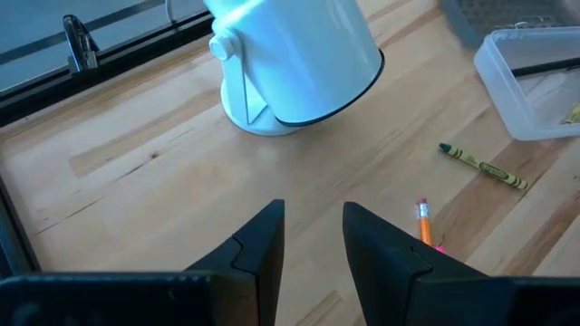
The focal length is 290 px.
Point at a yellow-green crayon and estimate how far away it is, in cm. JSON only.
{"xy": [456, 152], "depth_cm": 30.2}
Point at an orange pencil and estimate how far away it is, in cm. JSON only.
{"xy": [423, 206], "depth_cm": 27.2}
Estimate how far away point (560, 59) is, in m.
0.373
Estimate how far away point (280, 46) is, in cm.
19.6
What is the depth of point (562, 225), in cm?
27.7
